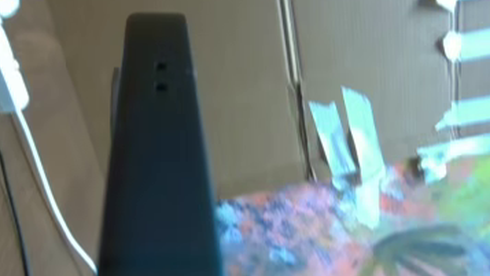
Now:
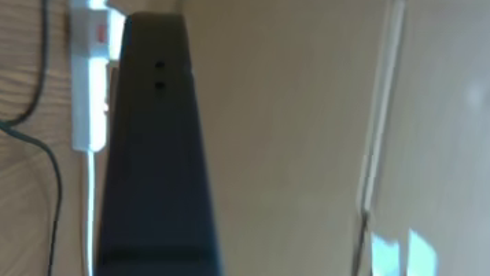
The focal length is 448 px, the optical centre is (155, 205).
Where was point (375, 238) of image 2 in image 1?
[312, 104]
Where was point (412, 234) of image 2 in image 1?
[344, 90]
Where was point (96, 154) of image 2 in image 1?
[24, 111]
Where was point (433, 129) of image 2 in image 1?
out of view
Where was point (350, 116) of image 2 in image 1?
out of view
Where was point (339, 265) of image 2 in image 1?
[288, 140]
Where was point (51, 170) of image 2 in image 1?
out of view
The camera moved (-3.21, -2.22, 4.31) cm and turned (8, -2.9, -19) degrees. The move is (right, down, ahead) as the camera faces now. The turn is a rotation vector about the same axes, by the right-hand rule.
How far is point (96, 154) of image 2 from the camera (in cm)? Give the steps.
Same point in image 1: (24, 111)
Lens distortion: small
Corrected for the turn = (24, 111) rotated by (-8, 2.9, 19) degrees = (77, 142)
Shift in x = 77 - 96 = -19 px
Pixels from centre = 77 - 155 = -78 px
Depth = (focal length * move right - pixels from centre * move ahead) / shift = (448 * (-3.21) - (-78) * 4.31) / (-19) = (-1438.08 - (-336.18)) / (-19) = -1101.9 / (-19) = 58.0 cm
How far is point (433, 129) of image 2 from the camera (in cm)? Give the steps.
Same point in image 1: out of view, so can't triangulate
Depth by eye: about 80.0 cm
